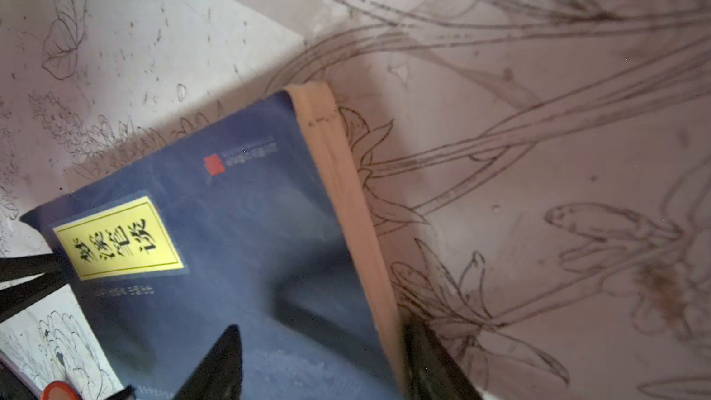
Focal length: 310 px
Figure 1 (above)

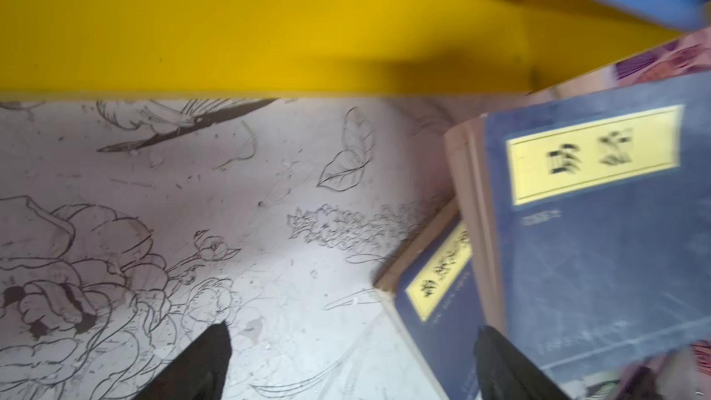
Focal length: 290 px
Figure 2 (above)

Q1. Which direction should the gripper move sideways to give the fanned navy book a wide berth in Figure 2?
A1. left

